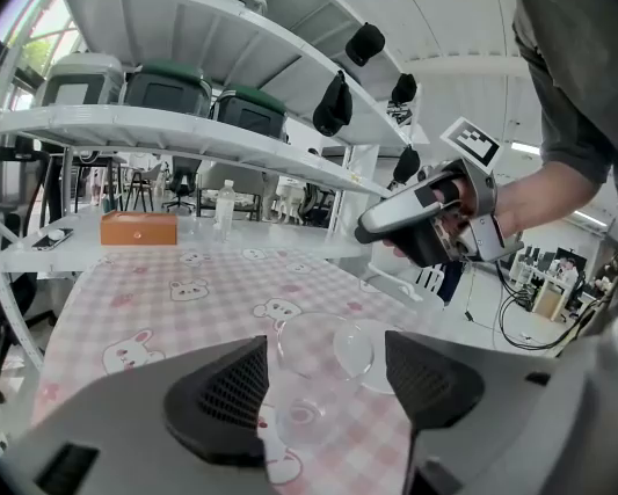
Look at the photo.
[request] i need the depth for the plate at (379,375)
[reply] 20.0 cm
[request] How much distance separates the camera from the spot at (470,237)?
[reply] 13.5 cm
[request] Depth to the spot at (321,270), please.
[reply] 53.9 cm
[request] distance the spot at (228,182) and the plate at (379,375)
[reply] 67.6 cm
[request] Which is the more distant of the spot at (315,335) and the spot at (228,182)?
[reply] the spot at (228,182)
